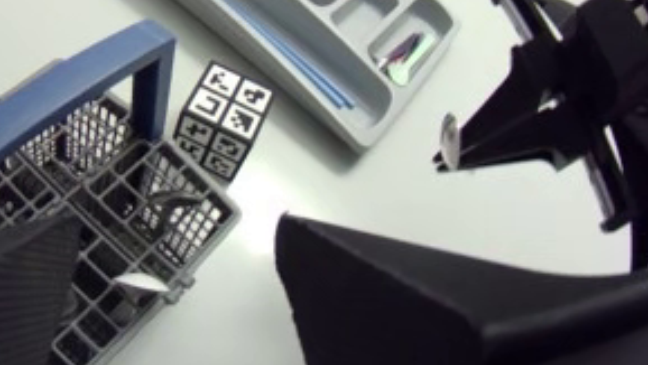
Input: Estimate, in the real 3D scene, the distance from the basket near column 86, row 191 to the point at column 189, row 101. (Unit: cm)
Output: About 14.2 cm
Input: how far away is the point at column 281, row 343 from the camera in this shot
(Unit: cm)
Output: About 37.4 cm
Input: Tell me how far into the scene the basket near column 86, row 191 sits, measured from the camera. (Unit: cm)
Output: About 24.2 cm
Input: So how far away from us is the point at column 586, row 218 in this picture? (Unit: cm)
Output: About 60.3 cm
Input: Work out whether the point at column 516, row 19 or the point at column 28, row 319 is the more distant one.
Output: The point at column 516, row 19
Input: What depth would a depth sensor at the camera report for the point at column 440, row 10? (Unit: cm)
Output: About 62.3 cm
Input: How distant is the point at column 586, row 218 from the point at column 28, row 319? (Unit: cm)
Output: About 66.1 cm
